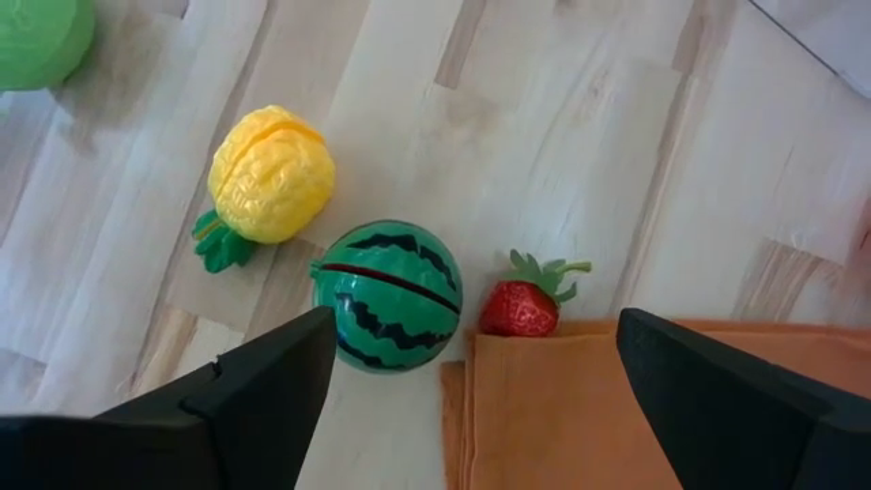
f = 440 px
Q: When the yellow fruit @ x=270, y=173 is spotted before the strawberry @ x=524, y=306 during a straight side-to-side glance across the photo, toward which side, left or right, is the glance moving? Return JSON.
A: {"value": "right"}
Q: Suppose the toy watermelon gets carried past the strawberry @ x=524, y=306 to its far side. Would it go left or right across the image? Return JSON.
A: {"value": "right"}
